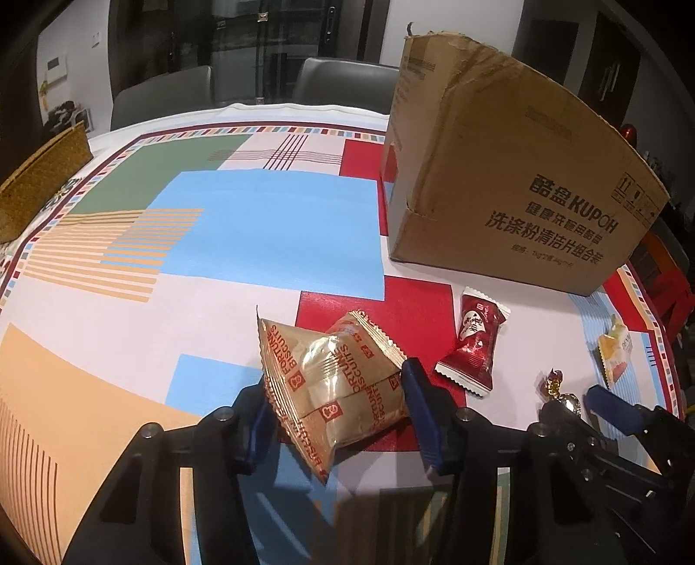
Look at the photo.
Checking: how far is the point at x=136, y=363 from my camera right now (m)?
0.114m

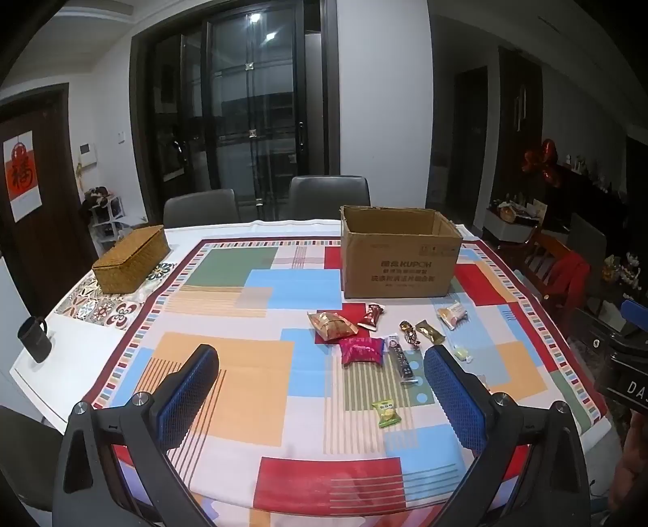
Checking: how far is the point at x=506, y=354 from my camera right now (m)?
0.353m

